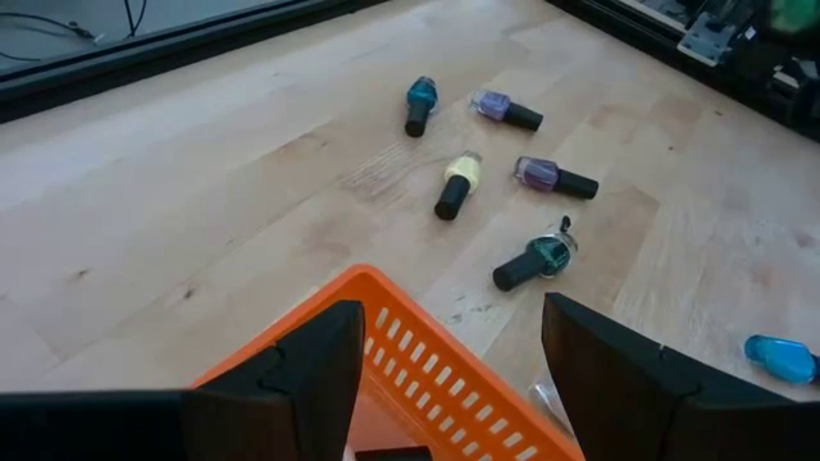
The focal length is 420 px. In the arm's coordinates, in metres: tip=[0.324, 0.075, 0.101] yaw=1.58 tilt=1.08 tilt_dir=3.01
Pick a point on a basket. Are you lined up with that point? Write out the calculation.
Basket: at (454, 409)
Spot straight below the gripper: (377, 427)
Gap right in the picture ≈ 0.027 m
Gap up in the picture ≈ 0.002 m
Picture right, in the arm's axes = (cos(yaw), sin(yaw)) = (cos(1.58), sin(1.58)) = (-0.009, 1.000)
Picture up, in the arm's axes = (-sin(yaw), cos(yaw)) = (-1.000, -0.009)
Move = gap right × picture right + gap up × picture up = 0.027 × (-0.009, 1.000) + 0.002 × (-1.000, -0.009) = (-0.002, 0.027) m
New position = tip + move = (0.324, 0.075) + (-0.002, 0.027) = (0.322, 0.102) m
Distance to move = √((-0.002)² + 0.027²) = 0.027 m
Lined up (within 0.02 m)? 0.027 ≥ 0.02, so no
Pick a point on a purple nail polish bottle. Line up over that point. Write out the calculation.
Purple nail polish bottle: at (540, 173)
Spot straight below the gripper: (377, 427)
Gap right in the picture ≈ 0.108 m
Gap up in the picture ≈ 0.178 m
Picture right, in the arm's axes = (cos(yaw), sin(yaw)) = (cos(1.58), sin(1.58)) = (-0.009, 1.000)
Picture up, in the arm's axes = (-sin(yaw), cos(yaw)) = (-1.000, -0.009)
Move = gap right × picture right + gap up × picture up = 0.108 × (-0.009, 1.000) + 0.178 × (-1.000, -0.009) = (-0.179, 0.106) m
New position = tip + move = (0.324, 0.075) + (-0.179, 0.106) = (0.145, 0.181) m
Distance to move = √((-0.179)² + 0.106²) = 0.208 m
Lined up before moving (within 0.02 m)? 0.208 ≥ 0.02, so no
